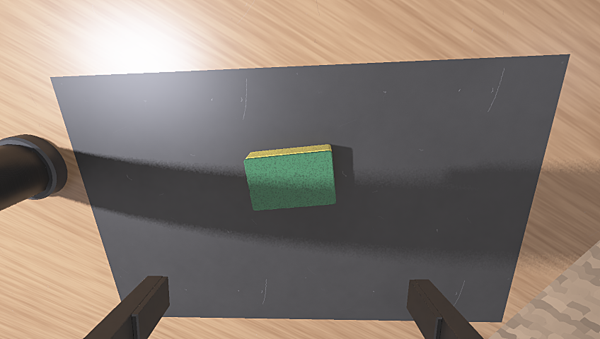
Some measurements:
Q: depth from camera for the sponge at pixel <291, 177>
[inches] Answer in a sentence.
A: The range from the camera to the sponge at pixel <291, 177> is 13.5 in.
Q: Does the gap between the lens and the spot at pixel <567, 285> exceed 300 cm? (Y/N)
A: N
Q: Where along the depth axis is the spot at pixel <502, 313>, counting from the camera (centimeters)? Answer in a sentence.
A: From the viewpoint of this photo, the spot at pixel <502, 313> is 43.6 cm away.
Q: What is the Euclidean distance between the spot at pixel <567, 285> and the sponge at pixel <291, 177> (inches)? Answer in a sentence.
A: The distance of the spot at pixel <567, 285> from the sponge at pixel <291, 177> is about 59.5 in.
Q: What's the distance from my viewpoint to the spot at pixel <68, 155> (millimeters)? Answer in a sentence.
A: Along the camera's viewing axis, the spot at pixel <68, 155> is 390 mm out.
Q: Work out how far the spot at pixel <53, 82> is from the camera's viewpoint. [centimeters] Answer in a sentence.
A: In camera coordinates, the spot at pixel <53, 82> has a depth of 35.6 cm.
